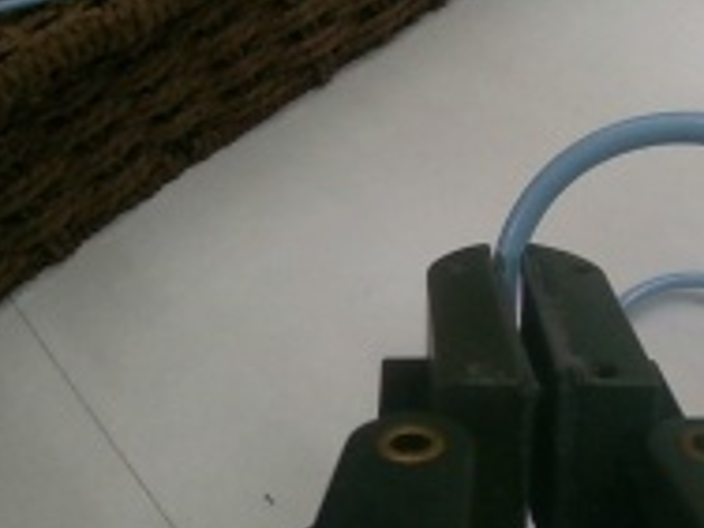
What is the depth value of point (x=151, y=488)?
20.4 centimetres.
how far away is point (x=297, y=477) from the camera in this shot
19.7 centimetres.
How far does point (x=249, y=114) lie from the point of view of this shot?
26.3 centimetres.
